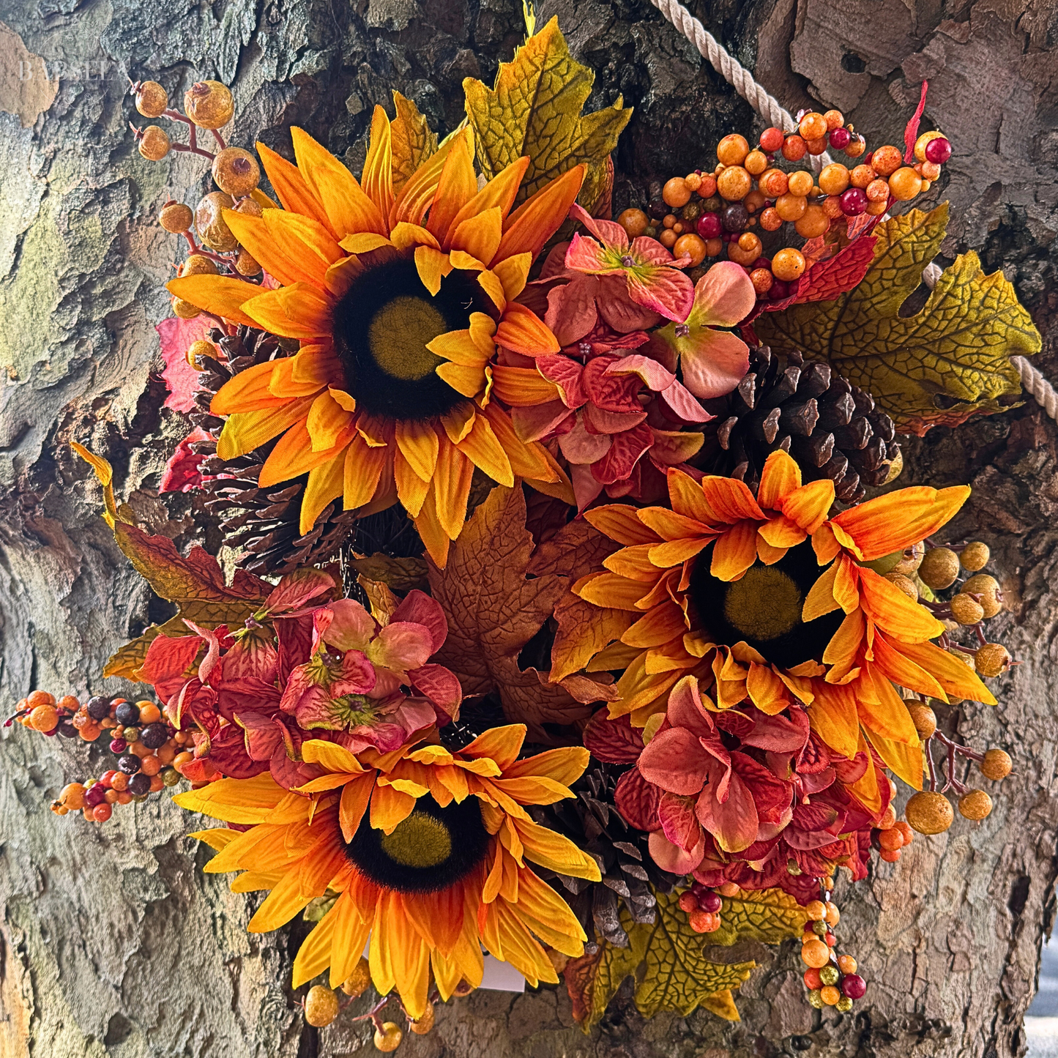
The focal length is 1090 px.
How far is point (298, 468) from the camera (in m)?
0.461
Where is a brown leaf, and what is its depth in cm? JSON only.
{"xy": [501, 611], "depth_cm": 49.1}
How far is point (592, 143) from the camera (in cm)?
46.6
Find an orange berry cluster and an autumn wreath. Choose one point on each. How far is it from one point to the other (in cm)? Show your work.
Orange berry cluster: at (780, 196), depth ≈ 45.9 cm
Autumn wreath: at (556, 543), depth ≈ 48.4 cm
Difference across the image ≈ 17.4 cm
Depth difference = 48.4 - 45.9 = 2.5 cm
Straight-line distance = √(difference across the image² + depth difference²) = √(17.4² + 2.5²) = 17.6 cm
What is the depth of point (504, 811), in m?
0.472
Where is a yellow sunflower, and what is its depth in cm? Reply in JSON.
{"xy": [389, 329], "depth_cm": 45.2}
